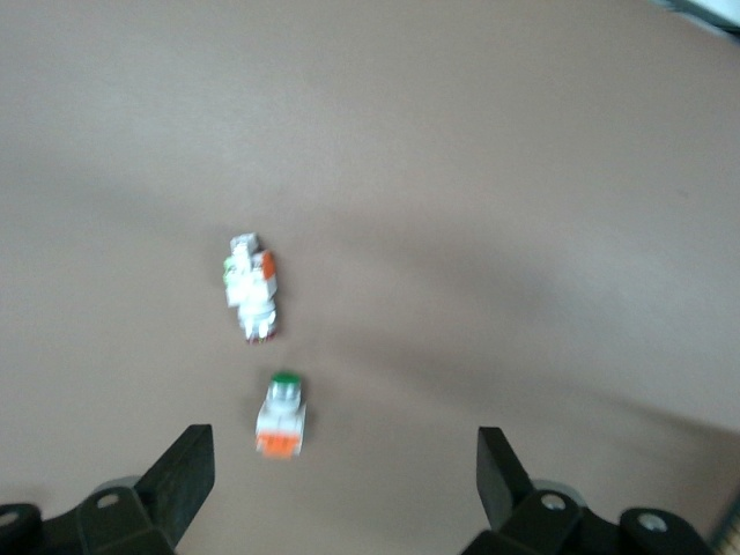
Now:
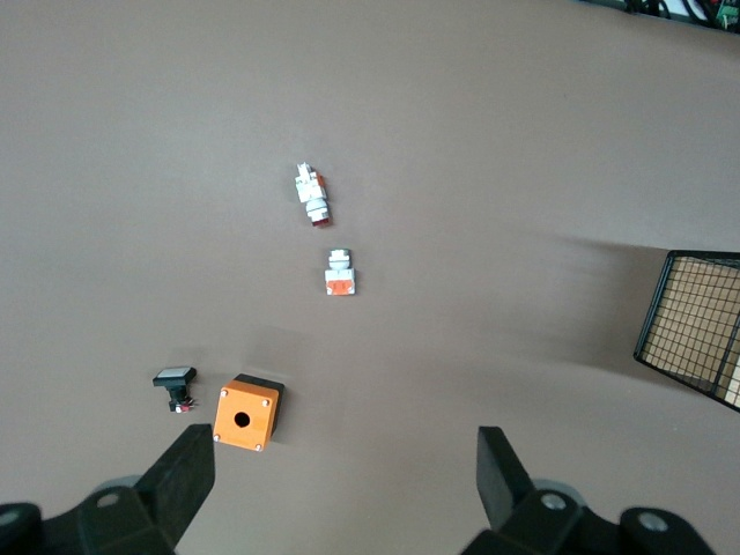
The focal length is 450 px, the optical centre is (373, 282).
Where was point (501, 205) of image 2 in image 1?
[549, 345]
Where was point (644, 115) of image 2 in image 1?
out of view
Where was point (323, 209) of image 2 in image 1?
[267, 321]
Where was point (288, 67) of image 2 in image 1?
[239, 57]
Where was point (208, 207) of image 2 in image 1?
[70, 274]
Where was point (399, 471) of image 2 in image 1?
out of view
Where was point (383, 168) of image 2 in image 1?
[377, 259]
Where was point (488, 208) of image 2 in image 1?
[529, 347]
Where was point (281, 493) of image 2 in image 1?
out of view
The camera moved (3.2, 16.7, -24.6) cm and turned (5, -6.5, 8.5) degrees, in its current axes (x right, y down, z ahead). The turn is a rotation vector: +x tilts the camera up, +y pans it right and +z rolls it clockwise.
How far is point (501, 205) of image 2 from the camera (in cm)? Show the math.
Match in image 1: (549, 345)
Lens distortion: small
Without the rotation = (549, 345) rotated by (-5, 6.5, -8.5) degrees = (625, 357)
Disparity in y = 357 - 205 = 152 px
Pixels from centre = 357 - 282 = 75 px
Depth = (focal length * move down - pixels from centre * move ahead) / disparity = (450 * 16.7 - 75 * (-24.6)) / 152 = (7515 - (-1845)) / 152 = 9360 / 152 = 61.6 cm
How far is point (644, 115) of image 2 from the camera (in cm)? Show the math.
Match in image 1: out of view, so can't triangulate
Estimated depth ~ 58.8 cm
